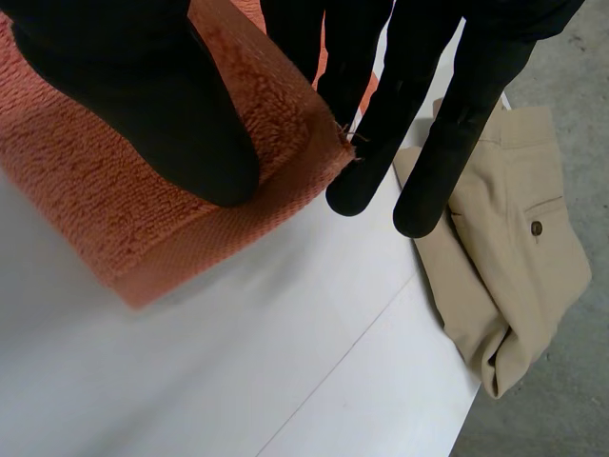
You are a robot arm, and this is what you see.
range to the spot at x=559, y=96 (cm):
57
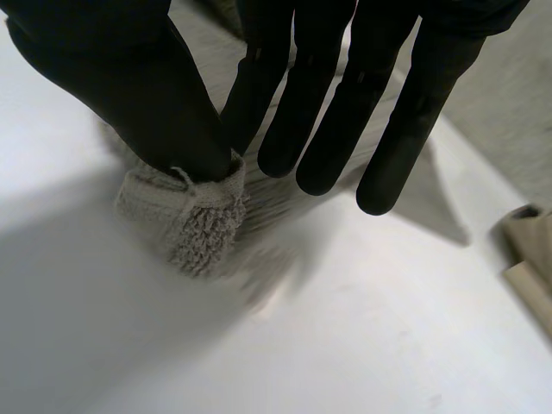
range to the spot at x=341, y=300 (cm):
18
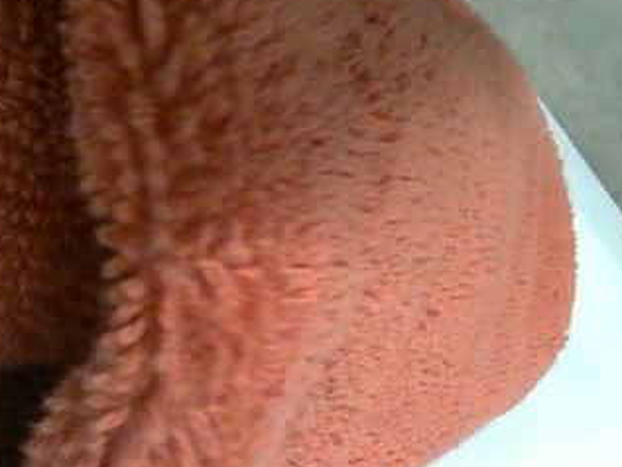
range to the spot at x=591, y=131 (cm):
66
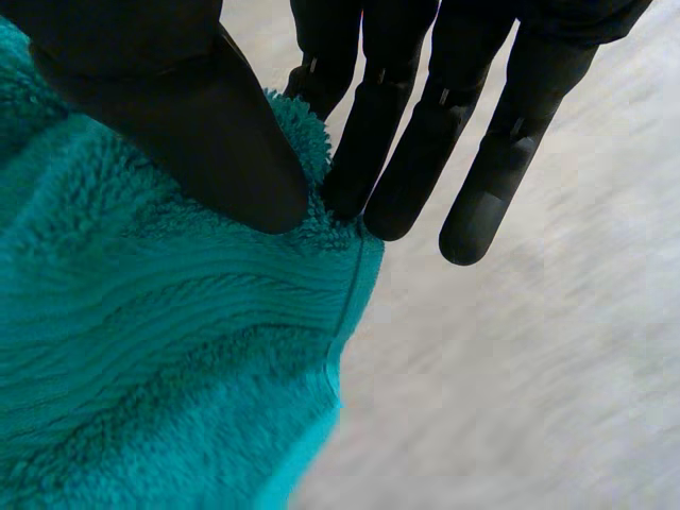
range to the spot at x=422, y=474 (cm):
48
